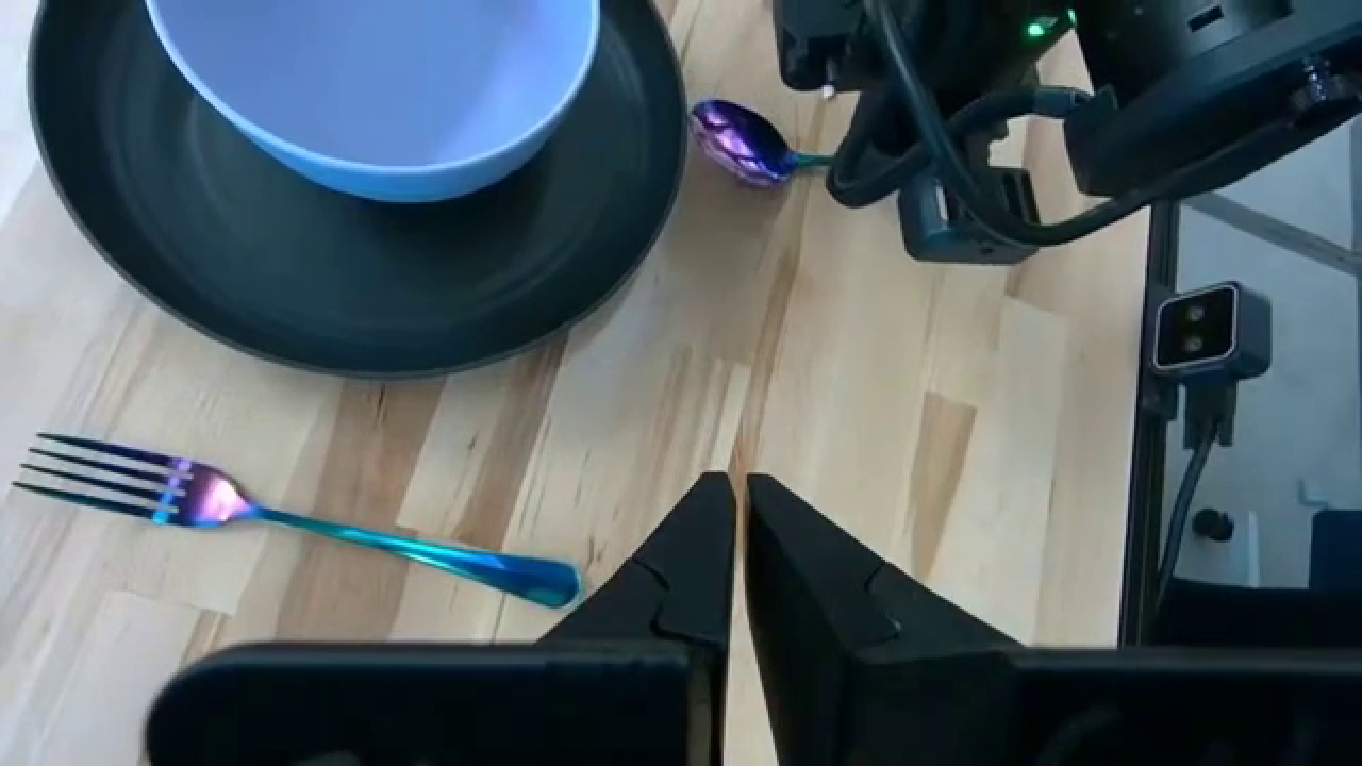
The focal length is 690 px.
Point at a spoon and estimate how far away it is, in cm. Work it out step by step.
Location: (739, 139)
Endpoints: (692, 113), (795, 174)
Size in pixels = √((795 − 692)² + (174 − 113)²) = 120 px
Actual size ≈ 6.0 cm
Distance from the camera = focal length × actual size / size in pixels = 690 × 6.0 / 120 = 34.5 cm
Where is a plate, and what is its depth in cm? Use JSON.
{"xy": [347, 286], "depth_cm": 29.5}
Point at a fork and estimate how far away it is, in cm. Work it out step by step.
Location: (181, 492)
Endpoints: (117, 479), (577, 577)
Size in pixels = √((577 − 117)² + (577 − 479)²) = 470 px
Actual size ≈ 17.9 cm
Distance from the camera = focal length × actual size / size in pixels = 690 × 17.9 / 470 = 26.3 cm
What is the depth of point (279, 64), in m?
0.281
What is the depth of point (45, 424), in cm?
25.8
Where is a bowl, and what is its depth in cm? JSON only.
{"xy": [405, 96], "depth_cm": 30.8}
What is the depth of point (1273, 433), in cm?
160.5
